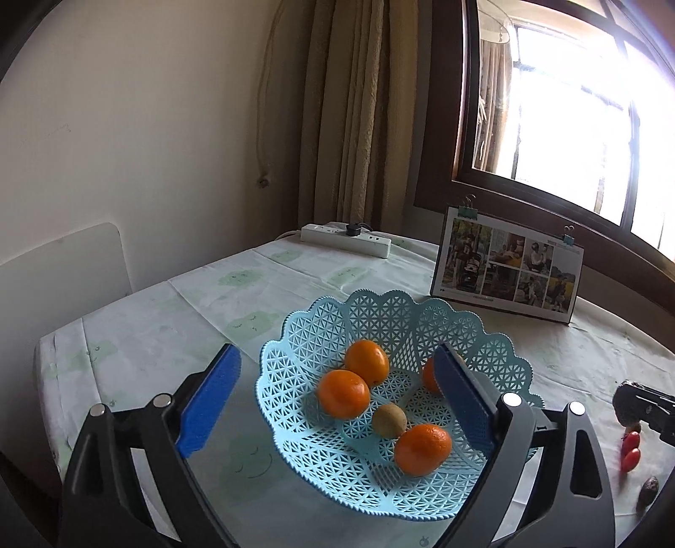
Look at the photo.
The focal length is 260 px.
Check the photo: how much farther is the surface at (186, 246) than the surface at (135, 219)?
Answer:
15.0 cm.
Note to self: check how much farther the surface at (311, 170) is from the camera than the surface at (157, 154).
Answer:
34.3 cm.
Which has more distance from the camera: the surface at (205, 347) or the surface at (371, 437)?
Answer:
The surface at (205, 347).
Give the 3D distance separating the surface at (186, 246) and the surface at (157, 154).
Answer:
26.9 cm.
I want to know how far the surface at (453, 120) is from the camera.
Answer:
66.3 cm.
